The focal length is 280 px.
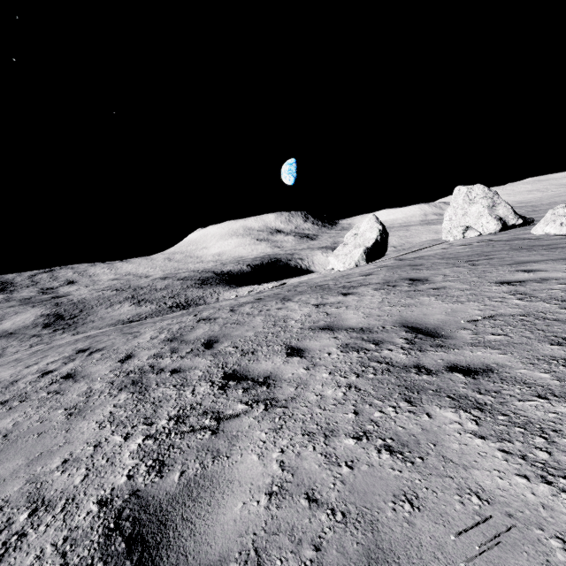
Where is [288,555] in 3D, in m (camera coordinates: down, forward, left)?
(1.42, 1.47, -0.03)

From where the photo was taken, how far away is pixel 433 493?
166 centimetres

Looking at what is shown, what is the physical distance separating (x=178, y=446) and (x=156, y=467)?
258 mm

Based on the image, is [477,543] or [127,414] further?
[127,414]

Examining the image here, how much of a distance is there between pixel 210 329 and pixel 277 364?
3.91 m

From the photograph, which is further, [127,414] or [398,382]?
[127,414]

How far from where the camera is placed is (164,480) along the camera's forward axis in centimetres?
221

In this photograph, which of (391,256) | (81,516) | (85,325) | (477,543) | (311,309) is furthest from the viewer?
(85,325)

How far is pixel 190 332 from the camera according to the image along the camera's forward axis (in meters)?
7.64

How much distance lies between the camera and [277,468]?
6.87 ft

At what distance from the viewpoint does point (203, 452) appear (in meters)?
2.45

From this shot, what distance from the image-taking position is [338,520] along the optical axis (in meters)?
1.61

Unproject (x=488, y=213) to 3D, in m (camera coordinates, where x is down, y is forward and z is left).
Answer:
(-6.84, 27.88, -20.25)

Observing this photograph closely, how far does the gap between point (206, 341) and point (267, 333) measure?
1.45m

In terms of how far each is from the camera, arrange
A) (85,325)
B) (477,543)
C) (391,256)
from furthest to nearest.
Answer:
(85,325) > (391,256) > (477,543)

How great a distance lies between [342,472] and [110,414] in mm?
3108

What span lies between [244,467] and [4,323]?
99.4m

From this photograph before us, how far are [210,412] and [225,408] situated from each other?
0.55ft

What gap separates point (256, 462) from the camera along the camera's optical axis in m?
2.19

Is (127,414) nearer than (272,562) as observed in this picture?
No

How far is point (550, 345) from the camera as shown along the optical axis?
10.2 feet

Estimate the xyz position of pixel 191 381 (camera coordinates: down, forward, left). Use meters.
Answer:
(1.44, 4.13, 1.34)

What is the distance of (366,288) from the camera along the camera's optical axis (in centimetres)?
827
